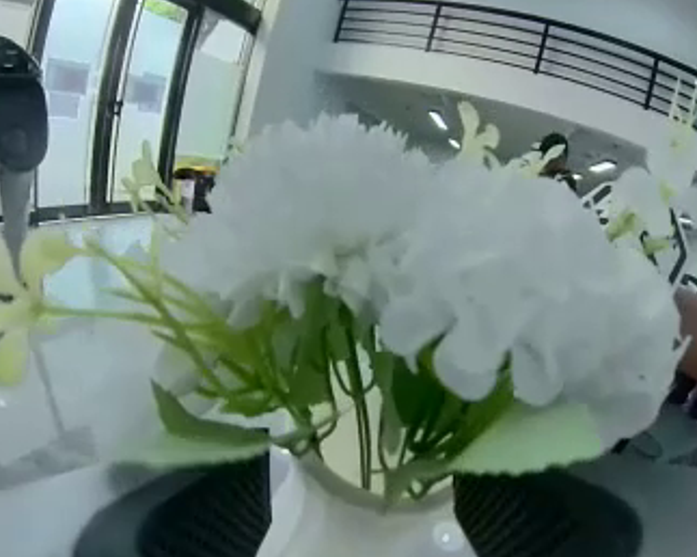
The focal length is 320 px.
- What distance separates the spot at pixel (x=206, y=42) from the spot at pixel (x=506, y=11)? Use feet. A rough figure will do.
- 12 ft
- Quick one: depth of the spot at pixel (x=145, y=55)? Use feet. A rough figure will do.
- 8 ft
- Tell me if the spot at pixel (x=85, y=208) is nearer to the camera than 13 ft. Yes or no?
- yes
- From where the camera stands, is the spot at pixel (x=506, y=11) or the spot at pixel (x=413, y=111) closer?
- the spot at pixel (x=506, y=11)
